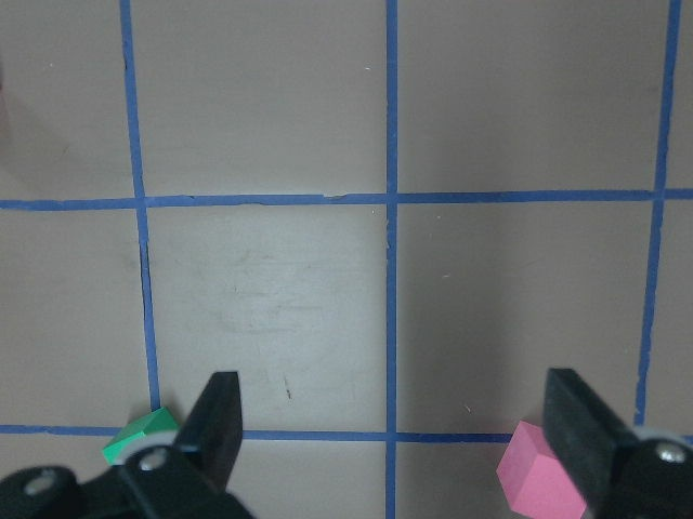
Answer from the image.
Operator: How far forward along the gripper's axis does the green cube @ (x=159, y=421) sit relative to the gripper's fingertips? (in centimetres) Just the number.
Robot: 30.5
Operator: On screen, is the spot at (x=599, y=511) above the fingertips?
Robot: Nope.
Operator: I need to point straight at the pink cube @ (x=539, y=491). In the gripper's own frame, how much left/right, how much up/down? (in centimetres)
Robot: right: 14.3, down: 21.9
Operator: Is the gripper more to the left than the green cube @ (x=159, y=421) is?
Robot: Nope.
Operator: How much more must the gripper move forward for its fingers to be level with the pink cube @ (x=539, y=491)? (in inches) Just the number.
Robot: 9.6
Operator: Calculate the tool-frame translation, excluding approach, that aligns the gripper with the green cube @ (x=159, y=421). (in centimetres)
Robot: left: 21.2, down: 19.1
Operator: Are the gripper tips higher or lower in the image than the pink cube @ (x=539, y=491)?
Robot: Higher.
